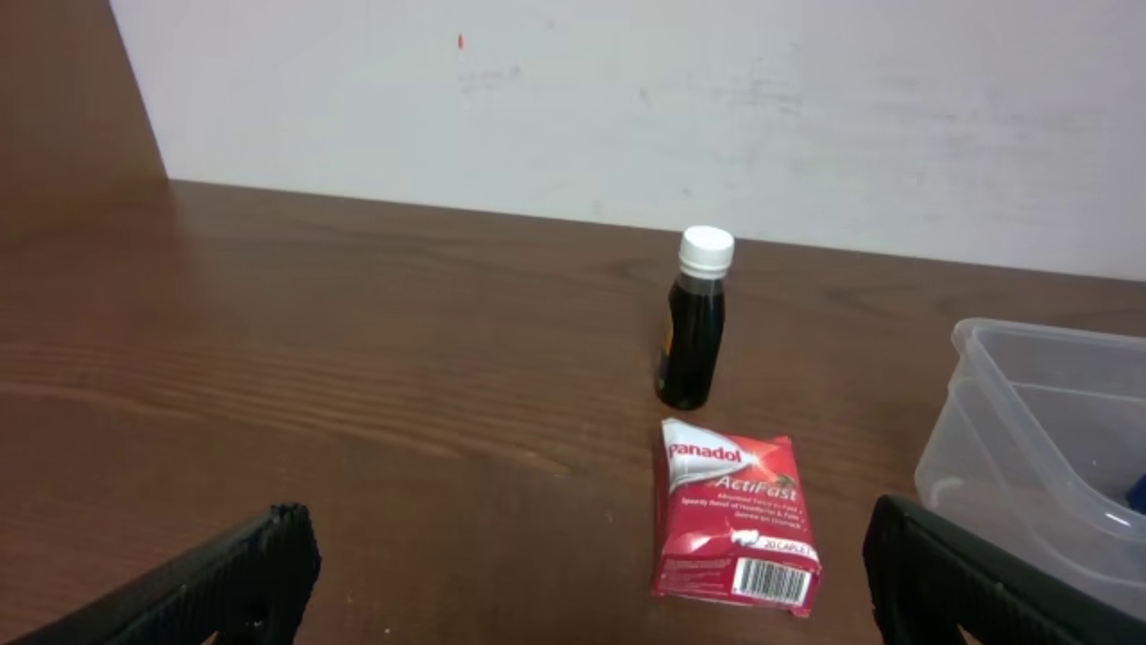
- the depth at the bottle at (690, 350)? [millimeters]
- 346 mm
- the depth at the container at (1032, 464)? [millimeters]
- 221 mm
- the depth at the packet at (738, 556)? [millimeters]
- 249 mm
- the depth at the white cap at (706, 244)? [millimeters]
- 318 mm
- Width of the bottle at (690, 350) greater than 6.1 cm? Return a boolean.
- false
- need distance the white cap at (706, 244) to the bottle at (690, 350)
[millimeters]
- 65 mm
